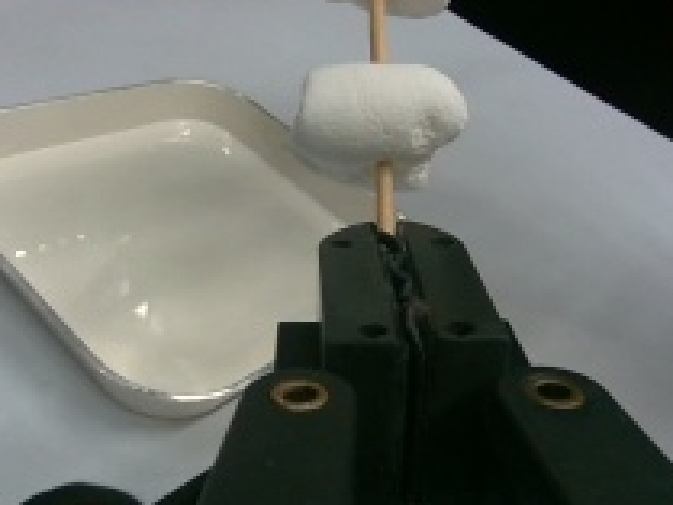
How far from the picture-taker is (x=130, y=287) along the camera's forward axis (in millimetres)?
240

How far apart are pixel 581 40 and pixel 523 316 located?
2.129 ft

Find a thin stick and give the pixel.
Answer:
(381,197)

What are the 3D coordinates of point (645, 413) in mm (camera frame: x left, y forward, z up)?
(-123, 279, -64)

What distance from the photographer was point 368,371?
0.261ft

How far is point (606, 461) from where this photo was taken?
6.2 cm

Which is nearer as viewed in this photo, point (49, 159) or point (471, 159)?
point (49, 159)

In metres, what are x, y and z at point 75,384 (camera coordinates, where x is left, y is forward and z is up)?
(0.078, 0.205, -0.039)

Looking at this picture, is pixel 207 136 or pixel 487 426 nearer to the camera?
pixel 487 426

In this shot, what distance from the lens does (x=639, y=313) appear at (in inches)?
13.14

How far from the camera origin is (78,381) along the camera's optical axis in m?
0.206

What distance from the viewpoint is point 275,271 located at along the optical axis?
0.270 m

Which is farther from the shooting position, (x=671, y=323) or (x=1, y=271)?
(x=671, y=323)

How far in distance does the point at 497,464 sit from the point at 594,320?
26.0 centimetres

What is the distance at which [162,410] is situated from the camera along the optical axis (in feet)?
0.642

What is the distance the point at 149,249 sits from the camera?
0.257 meters

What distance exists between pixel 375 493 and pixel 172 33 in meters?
0.371

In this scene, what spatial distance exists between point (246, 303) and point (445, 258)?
16.1 cm
